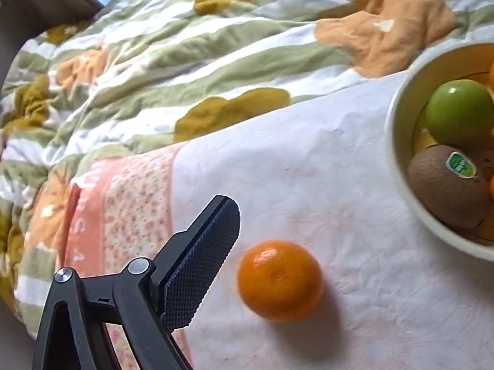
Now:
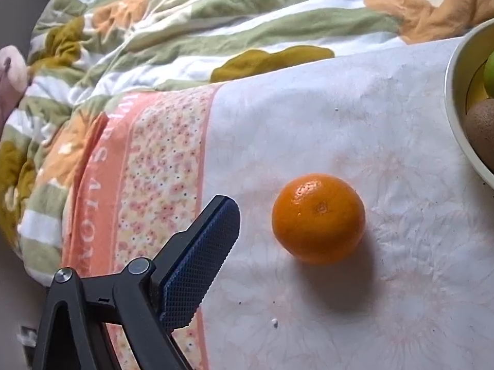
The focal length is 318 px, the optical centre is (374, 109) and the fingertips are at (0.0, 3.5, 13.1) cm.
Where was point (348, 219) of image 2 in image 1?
[304, 281]
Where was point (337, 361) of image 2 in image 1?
out of view
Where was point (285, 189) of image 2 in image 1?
[245, 258]
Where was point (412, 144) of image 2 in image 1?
[361, 196]
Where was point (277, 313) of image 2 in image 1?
[260, 365]
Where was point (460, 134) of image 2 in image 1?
[404, 187]
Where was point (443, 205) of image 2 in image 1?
[398, 254]
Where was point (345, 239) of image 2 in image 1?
[306, 298]
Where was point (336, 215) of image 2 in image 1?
[291, 280]
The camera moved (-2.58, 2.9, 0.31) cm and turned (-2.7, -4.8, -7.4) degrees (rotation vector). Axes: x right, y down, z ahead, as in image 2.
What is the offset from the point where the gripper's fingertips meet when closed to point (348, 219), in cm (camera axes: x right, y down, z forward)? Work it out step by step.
In image 1: (304, 281)
Lens distortion: too large to triangulate
Depth by eye ≈ 17.4 cm
Right of the camera ≈ -1.5 cm
Down from the camera ≈ 6.3 cm
From the fingertips = (right, down, depth) − fingertips = (-1.5, 6.3, 17.4) − (0.0, 3.5, 13.1) = (-1.5, 2.8, 4.3) cm
Between the fingers? no
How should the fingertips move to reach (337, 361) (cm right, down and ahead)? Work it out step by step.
In image 1: out of view, so can't triangulate
Depth by eye ≈ 15.3 cm
Right of the camera ≈ -2.3 cm
Down from the camera ≈ 16.1 cm
From the fingertips = (right, down, depth) − fingertips = (-2.3, 16.1, 15.3) − (0.0, 3.5, 13.1) = (-2.3, 12.6, 2.2) cm
Between the fingers? no
